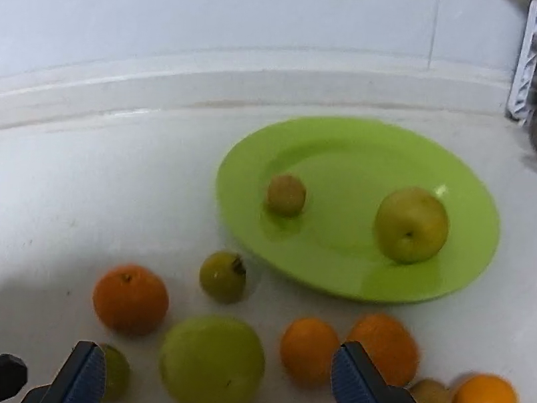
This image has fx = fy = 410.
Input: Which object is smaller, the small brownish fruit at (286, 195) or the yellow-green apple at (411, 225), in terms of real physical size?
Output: the small brownish fruit
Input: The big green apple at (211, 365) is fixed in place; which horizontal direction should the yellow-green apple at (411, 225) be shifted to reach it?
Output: left
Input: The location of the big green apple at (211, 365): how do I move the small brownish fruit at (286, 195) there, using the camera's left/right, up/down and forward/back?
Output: left: 50 mm; down: 83 mm; back: 110 mm
